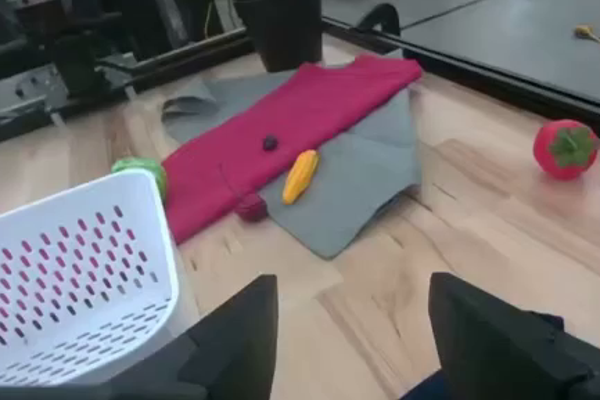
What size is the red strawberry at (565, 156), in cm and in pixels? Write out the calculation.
Real size ≈ 4.0 cm
Endpoints: (565, 119), (565, 179)
Size in pixels = 179 − 119 = 60 px
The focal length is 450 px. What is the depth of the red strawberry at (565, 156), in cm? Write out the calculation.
Distance from the camera = focal length × real size ÷ size in pixels = 450 × 4.0 ÷ 60 = 30.0 cm
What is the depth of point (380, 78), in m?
0.47
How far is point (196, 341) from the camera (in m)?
0.07
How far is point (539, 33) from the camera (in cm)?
273.0
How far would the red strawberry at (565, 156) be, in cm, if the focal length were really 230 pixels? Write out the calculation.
Distance from the camera = focal length × real size ÷ size in pixels = 230 × 4.0 ÷ 60 = 15.3 cm
